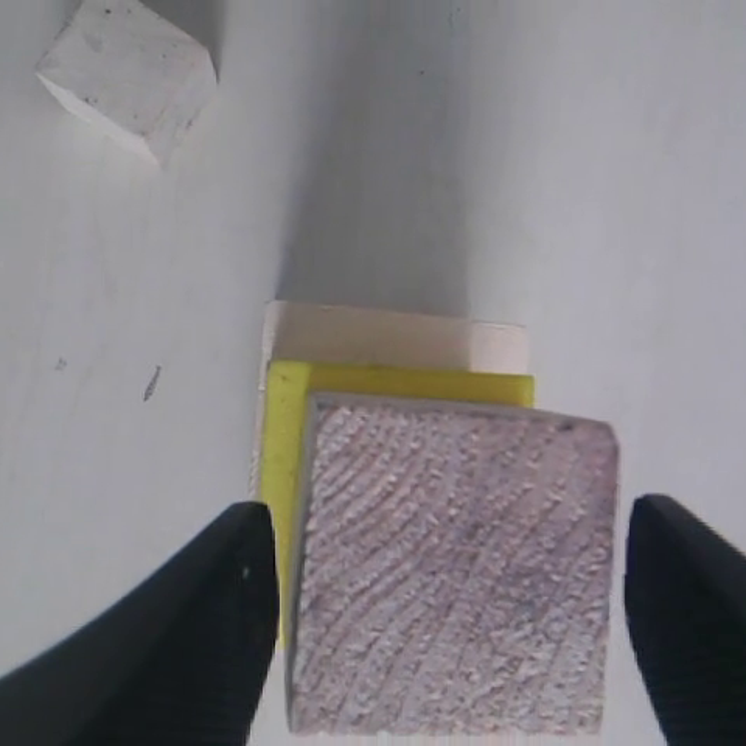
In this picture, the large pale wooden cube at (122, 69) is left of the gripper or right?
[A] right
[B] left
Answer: B
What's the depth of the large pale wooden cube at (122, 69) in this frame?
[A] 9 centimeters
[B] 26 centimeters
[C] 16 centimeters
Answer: B
